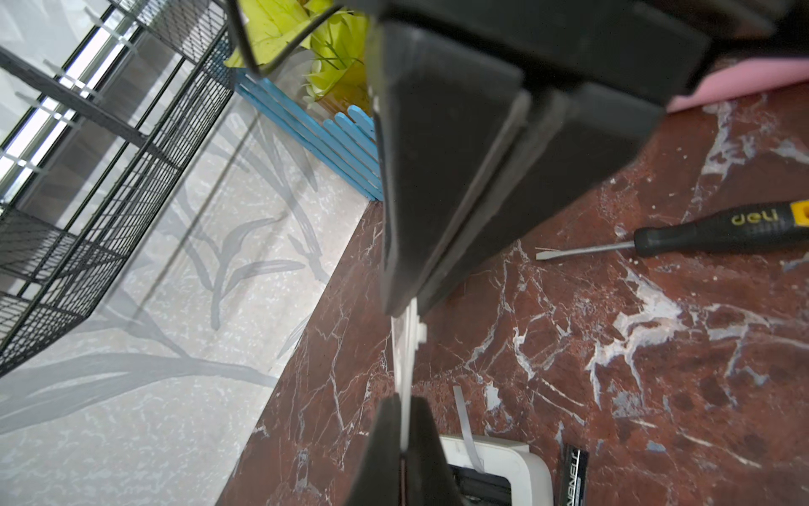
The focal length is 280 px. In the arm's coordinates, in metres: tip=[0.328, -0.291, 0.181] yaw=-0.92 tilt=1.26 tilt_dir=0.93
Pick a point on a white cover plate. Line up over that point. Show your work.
White cover plate: at (406, 363)
Where the gripper would land: (562, 454)
Offset right in the image ≈ 0.012 m (measured parallel to the ground, though from here the point appears left of the landing spot)
Offset up in the image ≈ 0.008 m
Image right, in the arm's axes = (cos(yaw), sin(yaw)) = (cos(-0.92), sin(-0.92)) = (0.606, -0.796)
Image up, in the arm's axes = (-sin(yaw), cos(yaw)) = (0.796, 0.606)
Move = offset right · image right + offset up · image up = 0.012 · (0.606, -0.796) + 0.008 · (0.796, 0.606) = (0.014, -0.005) m
New position = tip + move = (0.328, -0.291) + (0.014, -0.005) = (0.342, -0.296) m
Length of the move = √(0.014² + (-0.005)²) = 0.015 m
Lined up before moving (within 0.02 m)? 0.015 < 0.02, so yes
